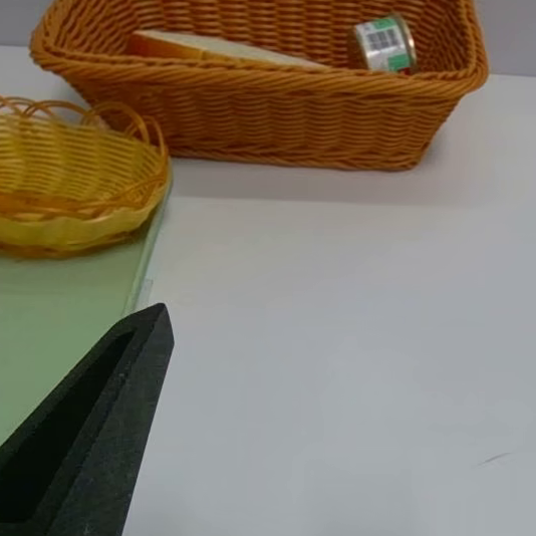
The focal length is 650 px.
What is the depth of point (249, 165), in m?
0.480
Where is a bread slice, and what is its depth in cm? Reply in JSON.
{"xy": [162, 40], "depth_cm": 44.9}
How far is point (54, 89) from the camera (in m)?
0.530
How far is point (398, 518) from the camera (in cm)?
30.6
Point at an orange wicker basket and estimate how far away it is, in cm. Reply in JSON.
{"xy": [251, 113], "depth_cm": 43.3}
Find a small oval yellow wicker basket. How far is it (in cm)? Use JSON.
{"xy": [15, 169], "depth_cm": 42.6}
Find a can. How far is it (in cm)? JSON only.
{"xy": [380, 40], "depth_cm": 47.0}
